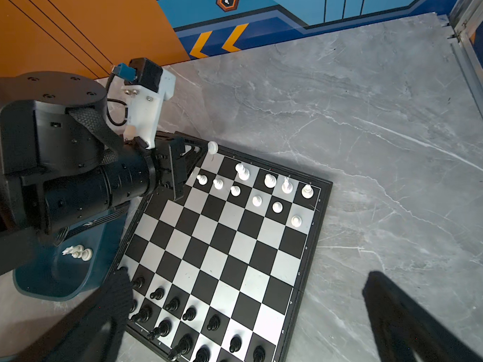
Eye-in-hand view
(1) Need to align with the black plastic chessmen at x=234, y=346: what's my horizontal and vertical correction? Use mm. Use signs: + is left and down.
Solution: +14, +285
(2) L/R offset to the board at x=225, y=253 from the tips? Use mm. Positive means left.
Solution: +31
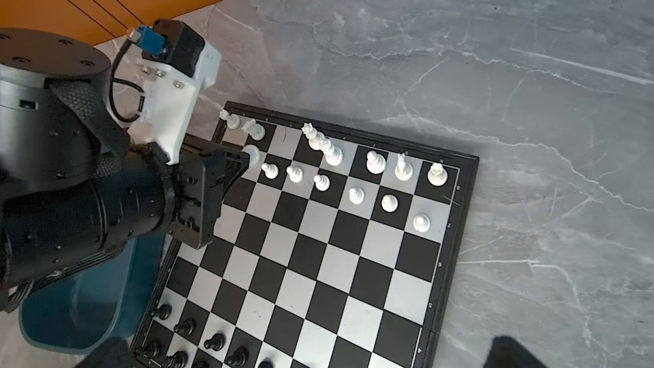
(3) L/R offset to the board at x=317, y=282 from the tips? Use mm. Positive means left.
Solution: -14
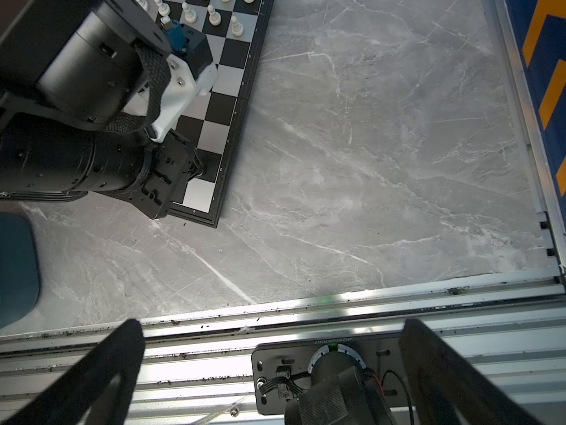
(4) L/R offset to the pawn at x=236, y=28 from the tips? Use mm. Count left as positive.
Solution: +40
